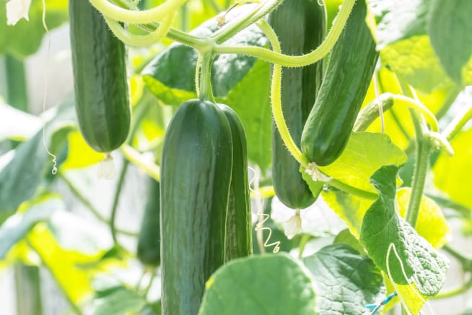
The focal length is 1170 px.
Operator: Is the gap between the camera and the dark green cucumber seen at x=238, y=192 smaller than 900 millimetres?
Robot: yes
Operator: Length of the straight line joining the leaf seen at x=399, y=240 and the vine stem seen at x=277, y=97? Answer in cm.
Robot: 11.2
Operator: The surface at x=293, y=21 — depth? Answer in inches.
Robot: 28.8
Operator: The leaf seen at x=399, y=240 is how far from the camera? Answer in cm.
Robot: 69.6
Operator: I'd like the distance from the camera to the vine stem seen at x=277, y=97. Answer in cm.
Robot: 69.4
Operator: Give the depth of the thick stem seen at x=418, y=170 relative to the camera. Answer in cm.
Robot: 76.3
